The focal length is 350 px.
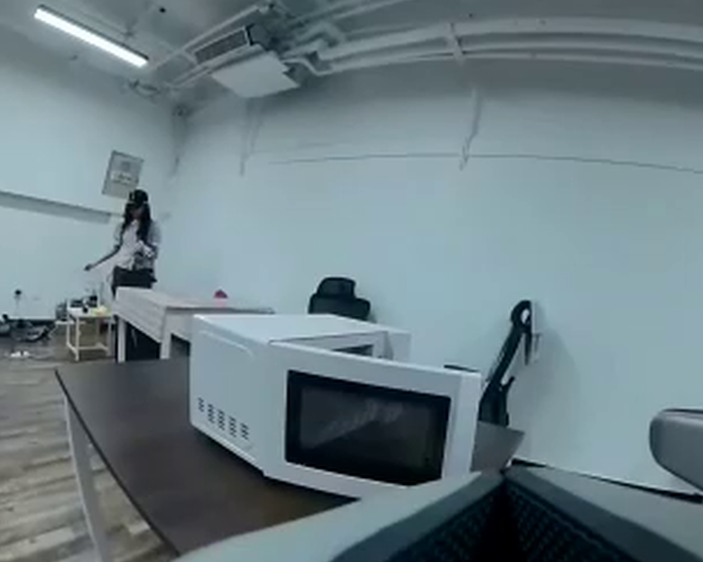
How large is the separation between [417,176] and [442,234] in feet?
1.715

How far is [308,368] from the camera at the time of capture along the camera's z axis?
571 mm

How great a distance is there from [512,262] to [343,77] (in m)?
2.466

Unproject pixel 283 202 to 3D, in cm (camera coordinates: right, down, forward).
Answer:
(-66.7, -74.7, 351.8)

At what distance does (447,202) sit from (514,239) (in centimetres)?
58.0

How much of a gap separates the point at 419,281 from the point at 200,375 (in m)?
1.952

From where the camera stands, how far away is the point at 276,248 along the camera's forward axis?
3503 millimetres

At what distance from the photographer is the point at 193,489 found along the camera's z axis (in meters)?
0.550

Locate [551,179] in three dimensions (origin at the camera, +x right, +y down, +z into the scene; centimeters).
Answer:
(124.9, -70.2, 197.5)

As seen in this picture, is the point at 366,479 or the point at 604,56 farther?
the point at 604,56

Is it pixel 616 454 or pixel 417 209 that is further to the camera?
pixel 417 209

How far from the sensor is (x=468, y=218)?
2.319 m

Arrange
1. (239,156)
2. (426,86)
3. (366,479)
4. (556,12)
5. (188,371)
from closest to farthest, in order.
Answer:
(366,479) → (188,371) → (556,12) → (426,86) → (239,156)

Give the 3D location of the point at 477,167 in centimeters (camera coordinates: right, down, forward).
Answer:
(84.4, -82.4, 231.5)

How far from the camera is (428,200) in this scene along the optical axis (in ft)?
8.302

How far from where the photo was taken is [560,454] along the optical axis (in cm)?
176.4

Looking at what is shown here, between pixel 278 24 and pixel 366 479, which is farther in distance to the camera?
pixel 278 24

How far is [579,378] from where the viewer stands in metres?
1.751

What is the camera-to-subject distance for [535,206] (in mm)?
2029

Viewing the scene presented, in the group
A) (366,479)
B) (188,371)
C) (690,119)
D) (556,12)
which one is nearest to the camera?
(366,479)

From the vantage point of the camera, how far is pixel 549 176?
1988 mm

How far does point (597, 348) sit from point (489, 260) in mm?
923

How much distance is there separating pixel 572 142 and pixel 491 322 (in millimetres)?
1351
